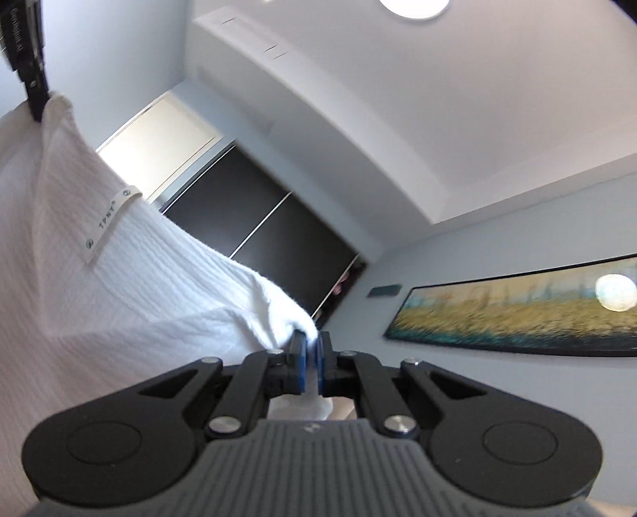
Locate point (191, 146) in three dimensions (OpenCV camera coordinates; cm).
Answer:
(-112.8, -113.2, 243.3)

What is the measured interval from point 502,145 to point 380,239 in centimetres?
153.8

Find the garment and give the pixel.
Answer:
[120, 298]

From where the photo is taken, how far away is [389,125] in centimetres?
205.0

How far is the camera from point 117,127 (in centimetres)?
204.4

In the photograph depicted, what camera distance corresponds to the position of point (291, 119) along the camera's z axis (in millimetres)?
2178

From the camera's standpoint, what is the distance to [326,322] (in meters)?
2.801

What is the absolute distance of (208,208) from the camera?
2.470 m

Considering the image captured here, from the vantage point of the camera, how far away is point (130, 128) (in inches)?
86.94

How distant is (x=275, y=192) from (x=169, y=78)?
5.210 ft

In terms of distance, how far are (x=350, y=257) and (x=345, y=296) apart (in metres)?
0.387

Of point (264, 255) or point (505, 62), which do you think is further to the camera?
point (264, 255)

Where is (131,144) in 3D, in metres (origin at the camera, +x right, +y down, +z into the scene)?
(-1.682, -1.140, 2.206)

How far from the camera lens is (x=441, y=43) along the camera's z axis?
126.1 centimetres

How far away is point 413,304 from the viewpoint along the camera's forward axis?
182.8 cm

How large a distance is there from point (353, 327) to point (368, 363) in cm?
232.2

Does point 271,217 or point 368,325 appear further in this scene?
point 271,217

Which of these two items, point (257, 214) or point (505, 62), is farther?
point (257, 214)
